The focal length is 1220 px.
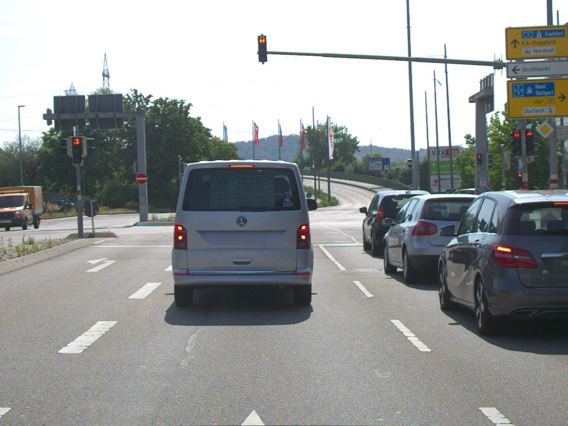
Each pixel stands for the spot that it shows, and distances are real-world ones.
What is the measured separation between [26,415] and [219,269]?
737cm

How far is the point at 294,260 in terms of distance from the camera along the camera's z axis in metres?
15.6

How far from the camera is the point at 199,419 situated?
8.33 meters

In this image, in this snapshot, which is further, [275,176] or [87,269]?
[87,269]

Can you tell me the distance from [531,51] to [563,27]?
4.01ft

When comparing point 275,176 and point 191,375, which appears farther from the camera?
point 275,176

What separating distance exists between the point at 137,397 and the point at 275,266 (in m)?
6.63

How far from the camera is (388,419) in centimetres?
819

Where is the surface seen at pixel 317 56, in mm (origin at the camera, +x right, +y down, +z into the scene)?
(1052, -4837, 37913)

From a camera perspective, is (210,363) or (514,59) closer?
(210,363)

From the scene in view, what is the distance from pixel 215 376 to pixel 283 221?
5.65 meters

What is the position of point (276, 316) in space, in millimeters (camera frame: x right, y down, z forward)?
(-96, 1294, 15311)

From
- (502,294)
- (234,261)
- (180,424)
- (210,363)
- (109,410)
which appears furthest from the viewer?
(234,261)

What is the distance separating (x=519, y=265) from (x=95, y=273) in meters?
12.2

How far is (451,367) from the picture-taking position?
35.1 ft

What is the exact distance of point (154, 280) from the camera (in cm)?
2112

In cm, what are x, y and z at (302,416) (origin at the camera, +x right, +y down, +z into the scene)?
(13, 139, 837)

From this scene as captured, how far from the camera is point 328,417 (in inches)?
327

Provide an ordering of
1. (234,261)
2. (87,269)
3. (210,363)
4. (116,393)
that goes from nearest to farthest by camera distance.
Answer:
(116,393), (210,363), (234,261), (87,269)

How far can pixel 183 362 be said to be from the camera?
11.1 metres

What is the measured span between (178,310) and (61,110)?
49.6m

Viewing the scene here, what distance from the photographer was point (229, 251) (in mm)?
15661

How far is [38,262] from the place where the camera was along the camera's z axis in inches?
1002
